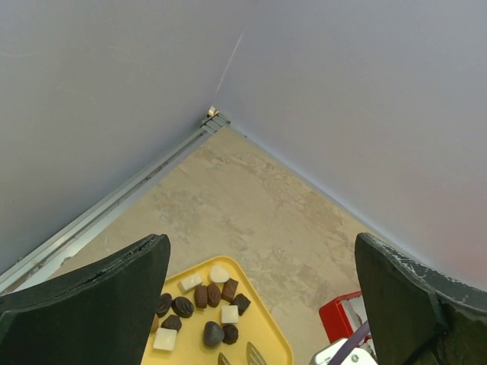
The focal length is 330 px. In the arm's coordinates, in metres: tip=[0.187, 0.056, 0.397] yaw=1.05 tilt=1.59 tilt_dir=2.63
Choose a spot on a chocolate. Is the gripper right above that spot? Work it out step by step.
Chocolate: at (182, 304)
Going straight down, the gripper lands: below the picture
Offset right in the picture ~ 0.036 m
Offset up in the picture ~ 0.123 m
Picture right, in the arm's axes = (cos(yaw), sin(yaw)) = (cos(1.05), sin(1.05)) = (0.498, 0.867)
Picture up, in the arm's axes = (-sin(yaw), cos(yaw)) = (-0.867, 0.498)
Move = offset right * picture right + offset up * picture up = 0.036 * (0.498, 0.867) + 0.123 * (-0.867, 0.498) = (-0.089, 0.092) m
New position = tip + move = (0.187, 0.056) + (-0.089, 0.092) = (0.098, 0.148) m
Length of the move = sqrt((-0.089)**2 + 0.092**2) = 0.128 m
Lined up (within 0.02 m)? 0.128 >= 0.02, so no
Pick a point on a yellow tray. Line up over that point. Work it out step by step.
Yellow tray: at (258, 328)
Going straight down, the gripper lands: below the picture
Offset right in the picture ~ 0.168 m
Offset up in the picture ~ 0.115 m
Picture right, in the arm's axes = (cos(yaw), sin(yaw)) = (cos(1.05), sin(1.05)) = (0.498, 0.867)
Picture up, in the arm's axes = (-sin(yaw), cos(yaw)) = (-0.867, 0.498)
Move = offset right * picture right + offset up * picture up = 0.168 * (0.498, 0.867) + 0.115 * (-0.867, 0.498) = (-0.016, 0.203) m
New position = tip + move = (0.187, 0.056) + (-0.016, 0.203) = (0.171, 0.259) m
Length of the move = sqrt((-0.016)**2 + 0.203**2) = 0.204 m
Lined up to begin with (within 0.02 m)? 0.204 >= 0.02, so no
